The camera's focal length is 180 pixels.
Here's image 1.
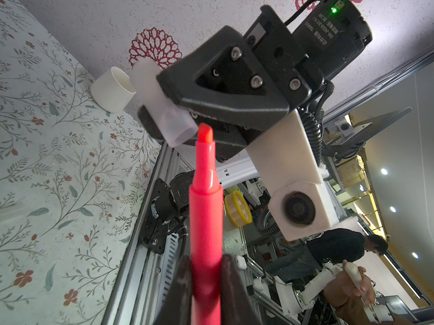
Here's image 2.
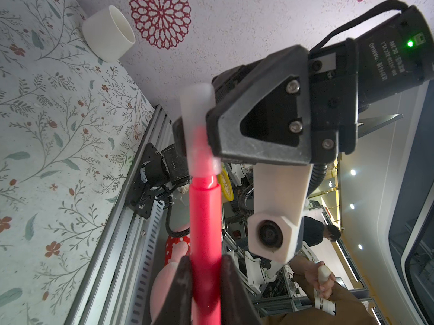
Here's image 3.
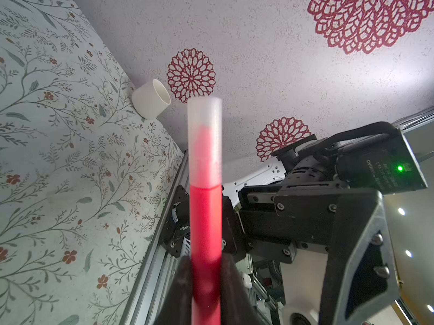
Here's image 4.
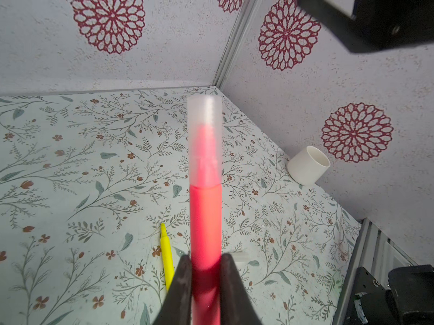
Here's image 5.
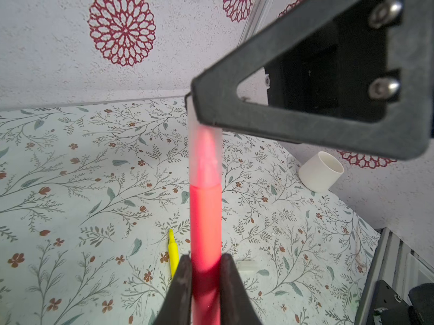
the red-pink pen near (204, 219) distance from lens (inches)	3.3
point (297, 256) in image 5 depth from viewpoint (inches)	15.8
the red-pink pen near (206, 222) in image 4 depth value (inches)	3.3
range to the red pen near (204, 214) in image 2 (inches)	3.2
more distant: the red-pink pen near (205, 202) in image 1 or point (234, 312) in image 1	red-pink pen near (205, 202) in image 1
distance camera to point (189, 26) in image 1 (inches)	20.8
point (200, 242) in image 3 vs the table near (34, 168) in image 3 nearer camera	point (200, 242) in image 3
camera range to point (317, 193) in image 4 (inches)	23.4
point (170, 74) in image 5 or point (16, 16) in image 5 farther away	point (170, 74) in image 5
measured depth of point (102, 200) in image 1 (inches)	14.2
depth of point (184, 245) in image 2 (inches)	15.4
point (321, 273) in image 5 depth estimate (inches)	15.6
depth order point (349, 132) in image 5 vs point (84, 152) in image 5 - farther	point (84, 152) in image 5
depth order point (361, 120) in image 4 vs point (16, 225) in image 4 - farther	point (361, 120) in image 4
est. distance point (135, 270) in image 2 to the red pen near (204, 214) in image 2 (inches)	13.7
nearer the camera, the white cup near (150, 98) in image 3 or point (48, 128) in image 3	point (48, 128) in image 3
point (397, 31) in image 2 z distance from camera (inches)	5.5
